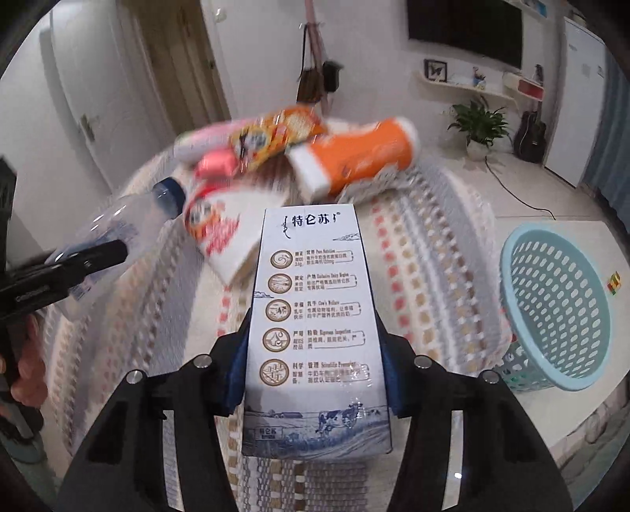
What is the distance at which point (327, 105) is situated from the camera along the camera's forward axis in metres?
1.33

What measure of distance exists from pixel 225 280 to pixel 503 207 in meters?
1.66

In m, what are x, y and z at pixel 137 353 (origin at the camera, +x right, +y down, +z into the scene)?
(-0.147, 0.079, 0.149)

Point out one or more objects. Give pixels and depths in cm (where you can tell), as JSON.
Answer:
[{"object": "round table", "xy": [414, 256], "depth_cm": 17.0}, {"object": "pink packet", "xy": [217, 164], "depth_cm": 26.1}, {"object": "orange cup", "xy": [354, 158], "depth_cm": 17.9}, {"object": "snack bag", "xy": [276, 134], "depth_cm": 23.8}, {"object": "light blue slotted basket", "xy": [559, 299]}]

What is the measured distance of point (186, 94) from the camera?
7.644 feet

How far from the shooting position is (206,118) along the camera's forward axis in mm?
2687

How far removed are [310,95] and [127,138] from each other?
54.45 inches

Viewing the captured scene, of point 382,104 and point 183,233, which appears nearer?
point 183,233

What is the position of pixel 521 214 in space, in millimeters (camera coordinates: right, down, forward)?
(1340, -282, 1128)

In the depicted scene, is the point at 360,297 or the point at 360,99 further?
the point at 360,99

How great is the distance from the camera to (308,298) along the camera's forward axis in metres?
0.10

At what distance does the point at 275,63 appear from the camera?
1258 millimetres

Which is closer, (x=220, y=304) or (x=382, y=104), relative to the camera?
(x=220, y=304)

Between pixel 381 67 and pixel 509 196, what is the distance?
49.85 inches

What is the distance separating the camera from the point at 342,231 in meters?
0.13

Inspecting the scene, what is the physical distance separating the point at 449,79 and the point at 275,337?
205.2cm

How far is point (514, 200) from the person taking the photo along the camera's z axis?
121.3cm

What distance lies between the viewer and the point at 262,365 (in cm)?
8.7
